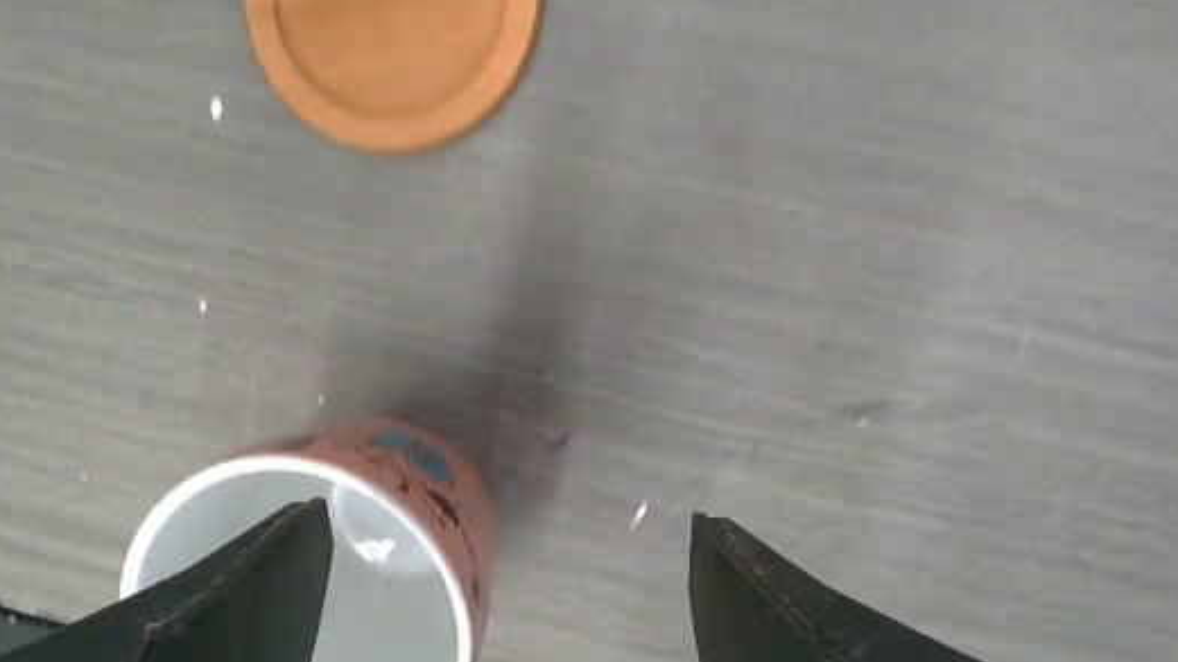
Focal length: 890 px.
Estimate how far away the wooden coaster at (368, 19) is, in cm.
26.8
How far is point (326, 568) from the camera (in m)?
0.157
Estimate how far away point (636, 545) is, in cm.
28.8
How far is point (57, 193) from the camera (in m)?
0.288
